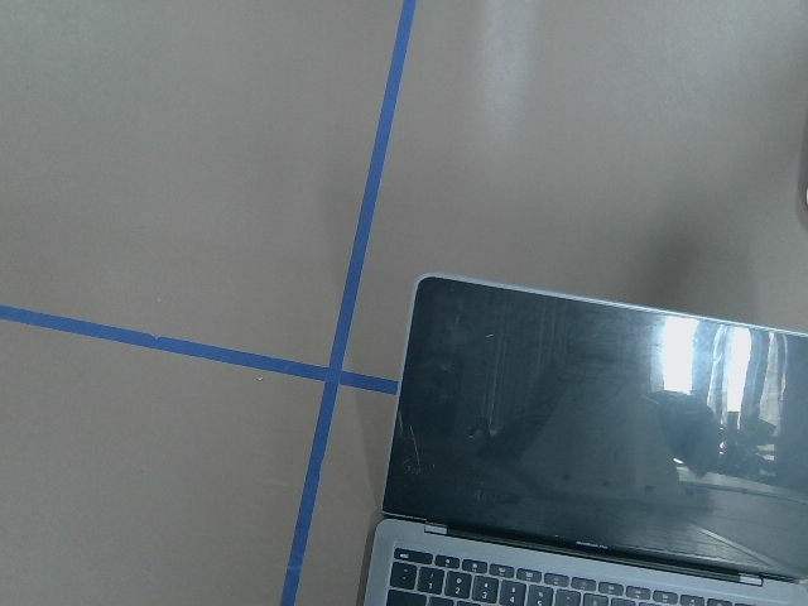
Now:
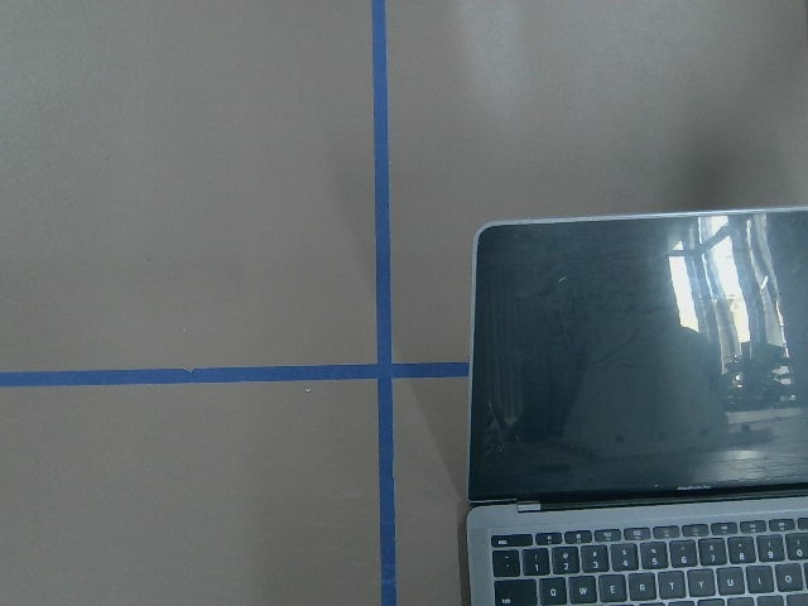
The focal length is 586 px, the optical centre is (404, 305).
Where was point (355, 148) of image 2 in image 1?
[351, 163]
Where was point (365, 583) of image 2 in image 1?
[273, 565]
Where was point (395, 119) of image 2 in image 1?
[395, 144]
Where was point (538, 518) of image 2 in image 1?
[441, 541]
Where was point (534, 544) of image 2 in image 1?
[433, 564]
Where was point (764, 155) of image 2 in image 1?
[733, 250]
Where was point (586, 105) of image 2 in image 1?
[575, 168]
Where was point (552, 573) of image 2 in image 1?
[443, 594]
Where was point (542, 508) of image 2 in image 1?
[447, 532]
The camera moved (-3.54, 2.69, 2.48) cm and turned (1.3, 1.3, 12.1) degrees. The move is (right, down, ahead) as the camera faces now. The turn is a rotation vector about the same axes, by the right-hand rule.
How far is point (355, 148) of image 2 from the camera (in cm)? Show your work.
In image 1: (351, 163)
Lens distortion: small
Without the rotation = (351, 163) rotated by (-1.3, -1.3, -12.1) degrees = (311, 192)
Disparity in x = 311 - 355 = -44 px
Pixels from centre = 311 - 404 = -93 px
Depth = (focal length · move right - pixels from centre · move ahead) / disparity = (586 · (-3.54) - (-93) · 2.48) / (-44) = (-2074.44 - (-230.64)) / (-44) = -1843.8 / (-44) = 41.9 cm
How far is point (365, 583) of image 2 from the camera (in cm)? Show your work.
In image 1: (273, 565)
Lens distortion: small
Without the rotation = (273, 565) rotated by (-1.3, -1.3, -12.1) degrees = (317, 606)
Disparity in x = 317 - 365 = -48 px
Pixels from centre = 317 - 404 = -87 px
Depth = (focal length · move right - pixels from centre · move ahead) / disparity = (586 · (-3.54) - (-87) · 2.48) / (-48) = (-2074.44 - (-215.76)) / (-48) = -1858.68 / (-48) = 38.7 cm
